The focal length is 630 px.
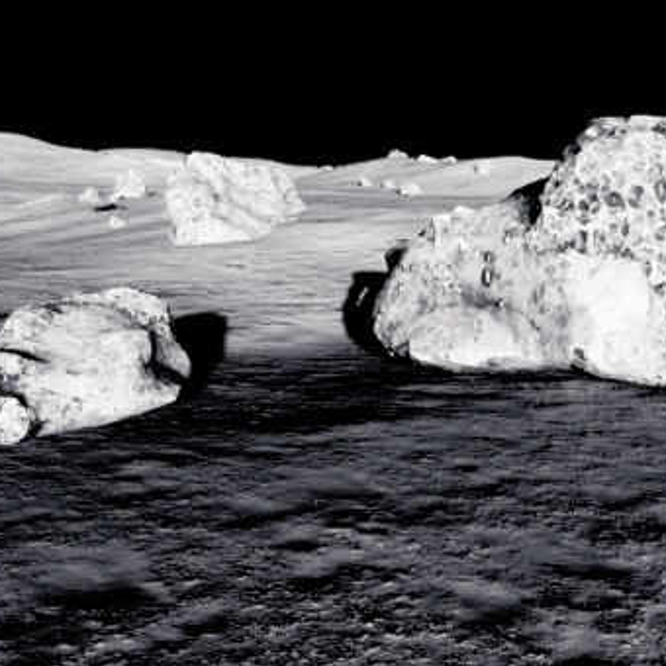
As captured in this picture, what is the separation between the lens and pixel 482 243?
63.4 ft

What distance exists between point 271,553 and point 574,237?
478 inches

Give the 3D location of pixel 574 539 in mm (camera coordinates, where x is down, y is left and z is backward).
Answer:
(2916, -3427, -8164)

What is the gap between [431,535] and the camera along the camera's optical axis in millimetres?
8482

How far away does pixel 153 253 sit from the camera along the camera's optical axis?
55.5m

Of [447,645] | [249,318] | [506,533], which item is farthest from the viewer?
[249,318]

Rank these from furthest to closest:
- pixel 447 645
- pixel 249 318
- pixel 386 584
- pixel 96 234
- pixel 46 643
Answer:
pixel 96 234
pixel 249 318
pixel 386 584
pixel 46 643
pixel 447 645

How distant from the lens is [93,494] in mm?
10489

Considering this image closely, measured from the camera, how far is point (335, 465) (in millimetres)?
11684

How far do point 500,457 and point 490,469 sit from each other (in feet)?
2.54

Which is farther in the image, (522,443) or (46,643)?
(522,443)

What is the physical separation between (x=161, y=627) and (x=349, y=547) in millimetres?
2602

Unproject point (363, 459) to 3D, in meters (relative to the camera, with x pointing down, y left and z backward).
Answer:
(2.46, -0.63, -12.02)

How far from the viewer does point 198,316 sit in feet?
119

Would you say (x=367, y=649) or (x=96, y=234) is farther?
(x=96, y=234)

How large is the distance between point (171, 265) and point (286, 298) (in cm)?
1297

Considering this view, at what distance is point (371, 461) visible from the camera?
11.9 meters

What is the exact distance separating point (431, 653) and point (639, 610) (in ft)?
8.43

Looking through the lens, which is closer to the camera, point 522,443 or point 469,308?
point 522,443

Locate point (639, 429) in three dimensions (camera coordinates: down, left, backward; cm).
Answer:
(219, -707, -1334)

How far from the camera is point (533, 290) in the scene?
17.3 meters

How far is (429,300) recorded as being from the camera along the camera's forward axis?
2102 centimetres

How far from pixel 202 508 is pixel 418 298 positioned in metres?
13.2
